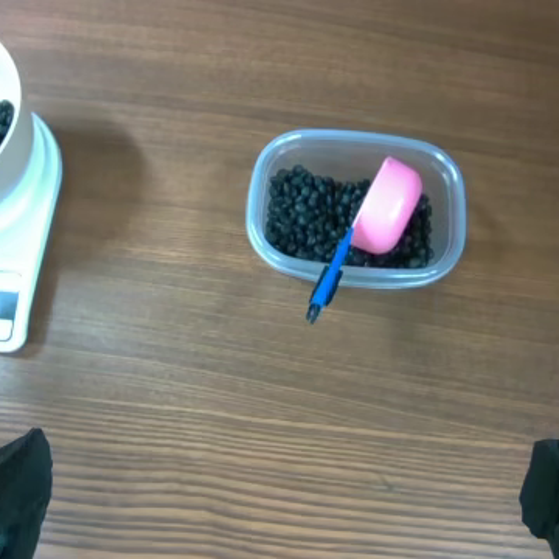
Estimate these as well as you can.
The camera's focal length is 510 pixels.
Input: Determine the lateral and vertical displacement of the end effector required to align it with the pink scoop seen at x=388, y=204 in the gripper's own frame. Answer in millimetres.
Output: right: 65mm / down: 31mm
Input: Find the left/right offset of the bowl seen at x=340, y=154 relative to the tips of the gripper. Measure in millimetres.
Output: right: 33mm
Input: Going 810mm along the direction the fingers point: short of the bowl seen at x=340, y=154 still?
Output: no
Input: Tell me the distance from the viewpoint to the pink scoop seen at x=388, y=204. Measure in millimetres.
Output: 363mm
